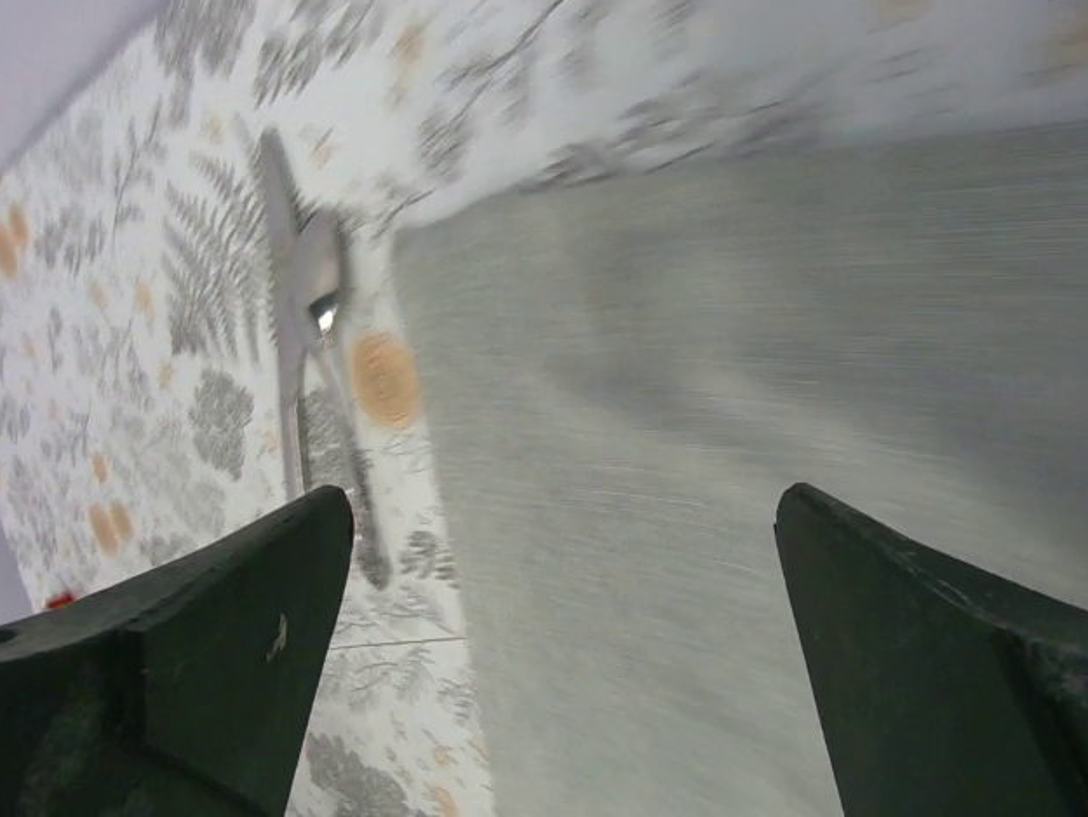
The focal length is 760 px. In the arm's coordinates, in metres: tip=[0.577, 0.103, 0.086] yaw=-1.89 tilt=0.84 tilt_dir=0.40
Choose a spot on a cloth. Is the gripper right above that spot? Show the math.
Cloth: at (953, 328)
Where the gripper would land: (733, 409)
Offset right in the picture ≈ 0.053 m
Offset up in the picture ≈ 0.028 m
Picture right, in the arm's axes = (cos(yaw), sin(yaw)) = (cos(-1.89), sin(-1.89)) = (-0.314, -0.949)
Picture up, in the arm's axes = (-sin(yaw), cos(yaw)) = (0.949, -0.314)
Move = offset right × picture right + offset up × picture up = 0.053 × (-0.314, -0.949) + 0.028 × (0.949, -0.314) = (0.010, -0.059) m
Goal = tip + move = (0.577, 0.103) + (0.010, -0.059) = (0.587, 0.044) m
Length of the move = √(0.010² + (-0.059)²) = 0.060 m
Lined up (within 0.02 m)? 0.060 ≥ 0.02, so no
